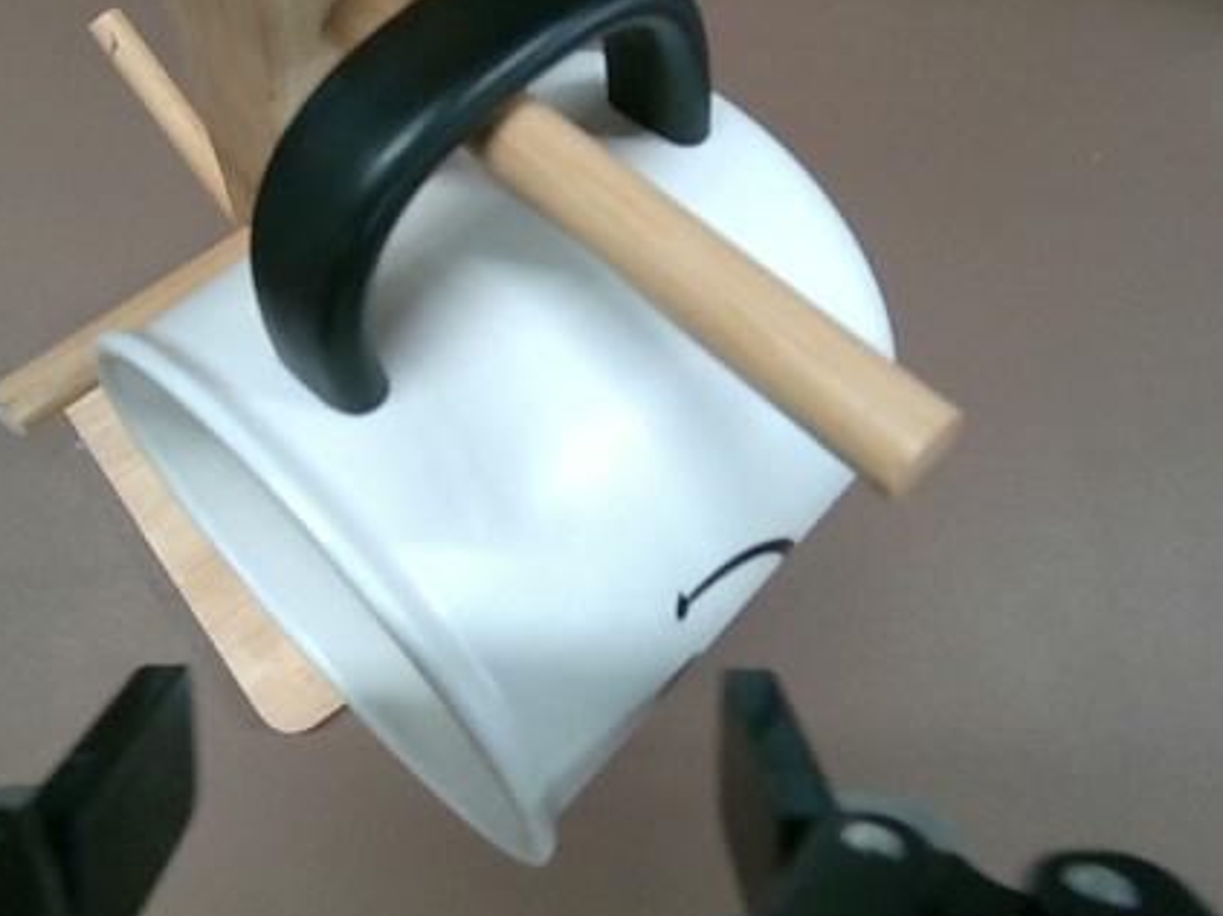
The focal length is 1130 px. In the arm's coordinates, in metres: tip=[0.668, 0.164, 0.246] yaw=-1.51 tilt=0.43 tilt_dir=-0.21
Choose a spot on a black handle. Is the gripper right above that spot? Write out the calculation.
Black handle: pixel (456, 134)
Spot straight below the gripper: (454, 746)
Error right in the image ≈ -0.003 m
Error up in the image ≈ 0.058 m
Image right, in the arm's axes = (cos(yaw), sin(yaw)) = (cos(-1.51), sin(-1.51)) = (0.061, -0.998)
Image up, in the arm's axes = (-sin(yaw), cos(yaw)) = (0.998, 0.061)
Move = error right * image right + error up * image up = -0.003 * (0.061, -0.998) + 0.058 * (0.998, 0.061) = (0.058, 0.007) m
New position = tip + move = (0.668, 0.164) + (0.058, 0.007) = (0.726, 0.171) m
Length of the move = sqrt(0.058^2 + 0.007^2) = 0.058 m
Lined up (within 0.02 m)? 0.058 >= 0.02, so no
